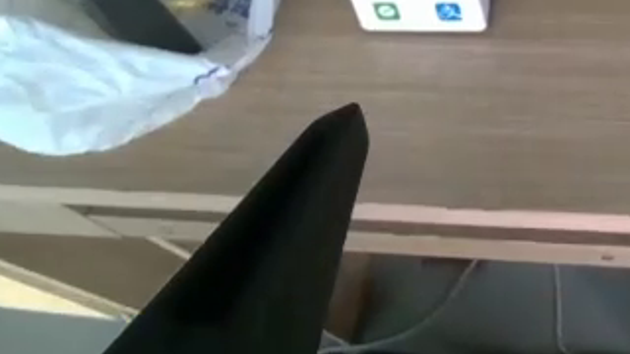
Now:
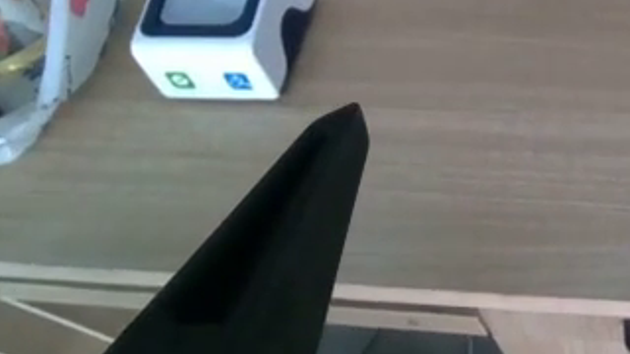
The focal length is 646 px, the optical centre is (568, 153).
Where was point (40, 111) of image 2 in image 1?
[254, 42]
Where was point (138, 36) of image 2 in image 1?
out of view
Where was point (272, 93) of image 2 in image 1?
[481, 24]
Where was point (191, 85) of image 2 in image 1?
[397, 17]
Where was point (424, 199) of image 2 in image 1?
out of view
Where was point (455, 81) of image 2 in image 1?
out of view
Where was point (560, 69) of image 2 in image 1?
out of view
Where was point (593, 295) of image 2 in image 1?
out of view
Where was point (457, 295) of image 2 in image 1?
out of view
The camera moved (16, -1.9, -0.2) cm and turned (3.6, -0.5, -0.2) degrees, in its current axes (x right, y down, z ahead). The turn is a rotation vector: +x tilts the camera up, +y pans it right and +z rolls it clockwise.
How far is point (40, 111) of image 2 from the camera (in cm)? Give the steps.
Same point in image 1: (254, 42)
Lens distortion: too large to triangulate
Depth ≈ 44.3 cm
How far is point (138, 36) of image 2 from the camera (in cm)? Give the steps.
Same point in image 1: out of view, so can't triangulate
Depth ≈ 45.4 cm
